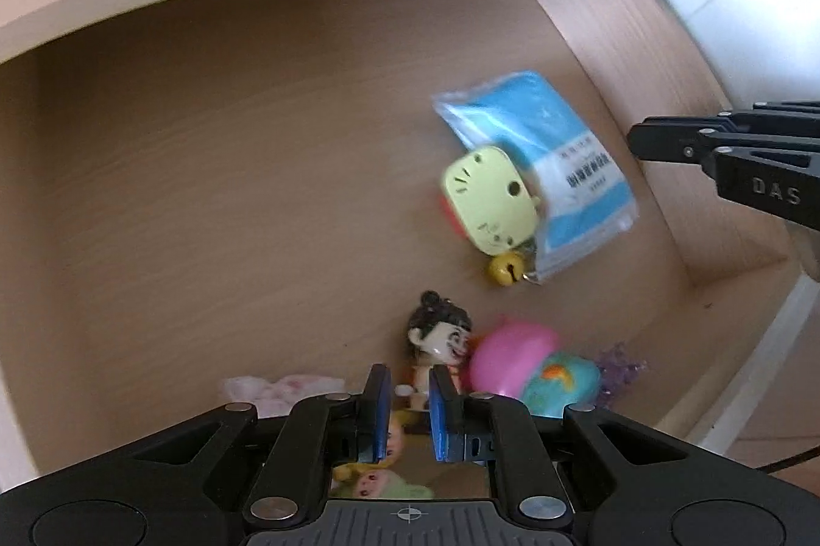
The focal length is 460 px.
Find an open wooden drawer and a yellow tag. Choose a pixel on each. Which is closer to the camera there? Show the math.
Open wooden drawer: pixel (162, 181), depth ≈ 20.2 cm
Yellow tag: pixel (488, 199), depth ≈ 23.0 cm
Comparison: 20.2 < 23.0
Closer to the camera: open wooden drawer
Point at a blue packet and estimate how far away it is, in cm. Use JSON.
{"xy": [535, 156], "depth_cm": 23.9}
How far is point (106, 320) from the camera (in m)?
0.178
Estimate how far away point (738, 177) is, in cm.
12.2
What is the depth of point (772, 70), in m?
0.225
